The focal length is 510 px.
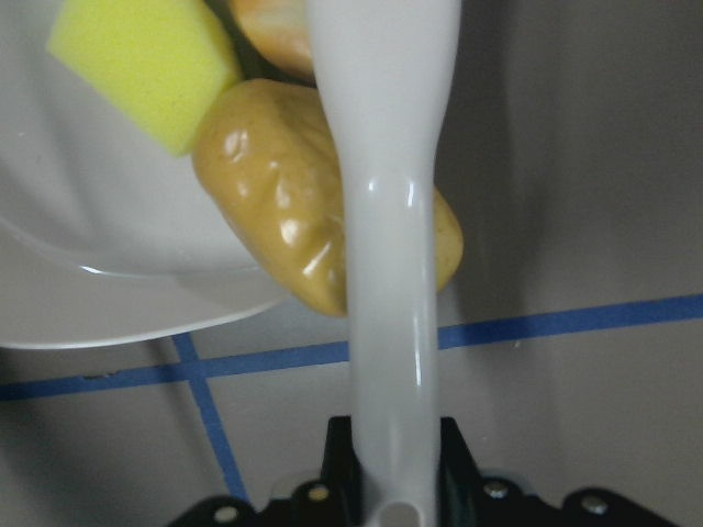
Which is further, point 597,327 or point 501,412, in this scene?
point 501,412

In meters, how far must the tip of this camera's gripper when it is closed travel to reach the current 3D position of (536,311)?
0.084

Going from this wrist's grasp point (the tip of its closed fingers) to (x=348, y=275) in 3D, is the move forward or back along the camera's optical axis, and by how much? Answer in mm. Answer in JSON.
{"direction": "back", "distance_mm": 31}

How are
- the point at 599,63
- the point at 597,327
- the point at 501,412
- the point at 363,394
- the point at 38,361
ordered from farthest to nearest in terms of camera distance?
the point at 38,361 > the point at 501,412 > the point at 597,327 > the point at 599,63 > the point at 363,394

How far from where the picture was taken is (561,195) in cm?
18.6

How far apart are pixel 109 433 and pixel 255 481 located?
83 mm

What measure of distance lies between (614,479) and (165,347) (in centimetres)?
21.1

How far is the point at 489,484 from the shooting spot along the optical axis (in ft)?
0.376

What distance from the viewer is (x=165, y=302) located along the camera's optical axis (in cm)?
22.2

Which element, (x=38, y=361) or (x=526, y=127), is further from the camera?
(x=38, y=361)

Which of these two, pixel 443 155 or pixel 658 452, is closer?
pixel 443 155

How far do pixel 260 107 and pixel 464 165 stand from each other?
82 mm

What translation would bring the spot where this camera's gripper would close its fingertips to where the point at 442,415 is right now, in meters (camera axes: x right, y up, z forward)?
(0.027, -0.009, 0.066)

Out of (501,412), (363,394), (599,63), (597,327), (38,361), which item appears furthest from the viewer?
(38,361)

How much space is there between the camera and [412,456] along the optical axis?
0.417 feet

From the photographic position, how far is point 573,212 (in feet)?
0.614

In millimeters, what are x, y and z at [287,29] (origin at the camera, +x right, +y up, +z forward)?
(-19, 68, 146)

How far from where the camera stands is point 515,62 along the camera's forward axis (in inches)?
6.89

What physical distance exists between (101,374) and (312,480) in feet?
0.605

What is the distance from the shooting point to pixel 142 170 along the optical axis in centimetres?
21.2

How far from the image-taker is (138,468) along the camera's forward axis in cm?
27.5

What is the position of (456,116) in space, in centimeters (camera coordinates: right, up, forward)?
(3.7, 5.4, 18.5)

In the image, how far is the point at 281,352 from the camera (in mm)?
232

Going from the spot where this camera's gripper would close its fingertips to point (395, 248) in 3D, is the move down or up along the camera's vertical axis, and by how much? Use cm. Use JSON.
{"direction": "up", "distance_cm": 6.2}

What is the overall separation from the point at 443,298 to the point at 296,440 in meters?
0.104

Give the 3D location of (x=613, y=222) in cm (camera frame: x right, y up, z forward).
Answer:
(9.5, 1.6, 18.5)

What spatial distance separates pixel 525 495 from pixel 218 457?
0.190 metres
